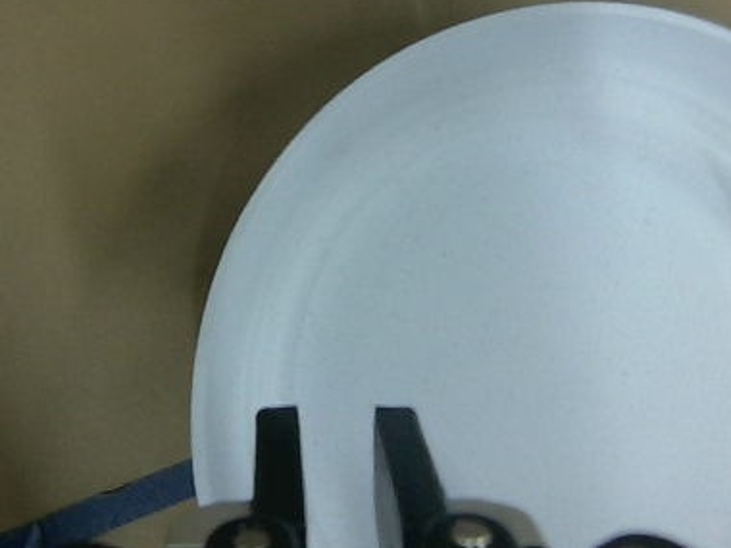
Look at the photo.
Query: Looking through the gripper camera, what's the vertical distance between the gripper's aim line and the plate at (576, 233)? (Unit: centimeters) Format: JSON Positive means down.
Result: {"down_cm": -2.4}
Query: Exercise: find the lateral displacement from the fingertips to the plate at (576, 233). (Unit: centimeters) Format: JSON Count right as positive.
Result: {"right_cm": 7.1}
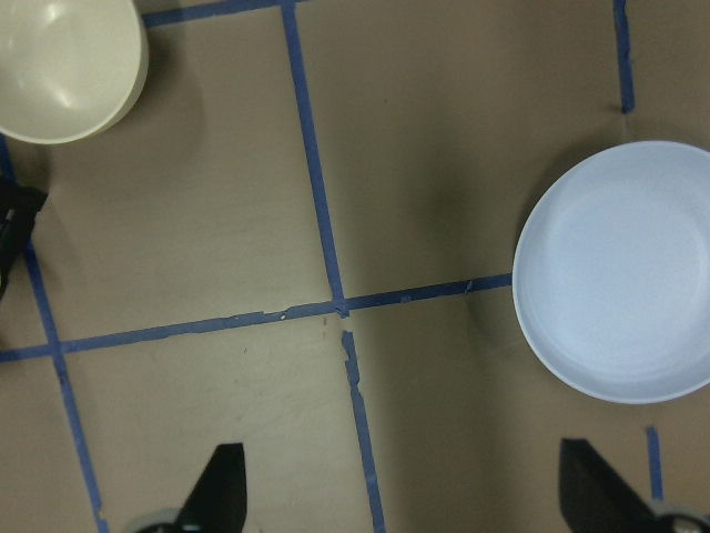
Query: Looking through the gripper camera, what's the vertical distance between the gripper's aim line and the plate at (612, 267)? (Unit: centimeters) Format: JSON Count down as positive.
Result: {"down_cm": -3.0}
Query: Exercise: find the lateral displacement from the fingertips to the plate at (612, 267). (Unit: centimeters) Format: JSON Count right as positive.
Result: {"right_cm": 18.8}
